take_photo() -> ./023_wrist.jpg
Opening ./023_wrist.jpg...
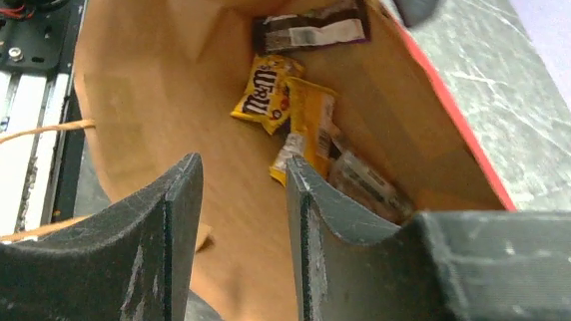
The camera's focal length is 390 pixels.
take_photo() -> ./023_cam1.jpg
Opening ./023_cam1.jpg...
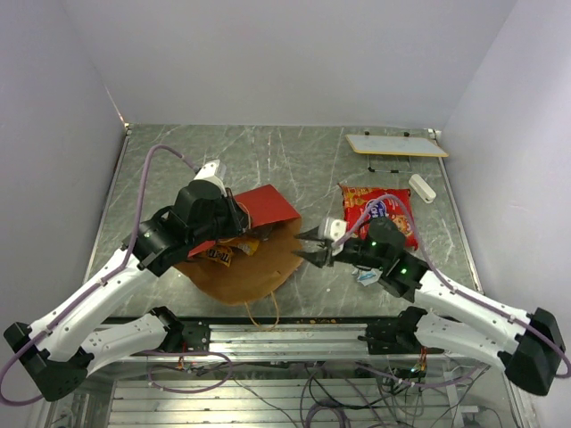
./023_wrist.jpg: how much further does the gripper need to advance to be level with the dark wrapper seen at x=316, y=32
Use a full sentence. Only counting the approach direction, the dark wrapper seen at x=316, y=32 is forward of the fingertip plane by 27.1 cm.
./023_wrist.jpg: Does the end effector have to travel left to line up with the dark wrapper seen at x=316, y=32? No.
